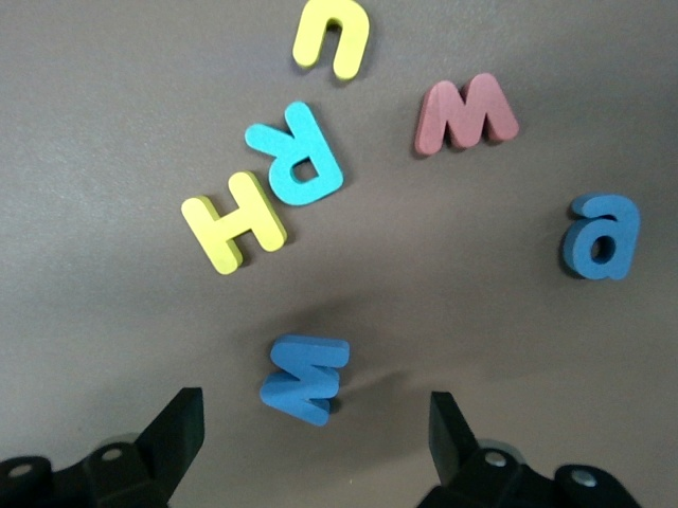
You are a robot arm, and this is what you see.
Would the surface at (224, 259) be more than 300 mm from the camera in this shot? Format: JSON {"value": false}
From this vantage point, how far off is the surface at (345, 381) in mm? Format: JSON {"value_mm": 178}
What's the distance from my viewpoint to the surface at (529, 47) in mm? Format: JSON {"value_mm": 144}
Say whether the surface at (59, 320) is located less than 120 mm from the camera that shot this. Format: JSON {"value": false}
What's the spatial distance between the surface at (345, 381) and the surface at (87, 344) in mm? Format: JSON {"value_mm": 111}
closer one? the surface at (154, 18) / the surface at (518, 350)
Format: JSON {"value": "surface at (154, 18)"}
what is distance of the surface at (87, 344) to the camera
Give it in mm. Format: JSON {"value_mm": 173}
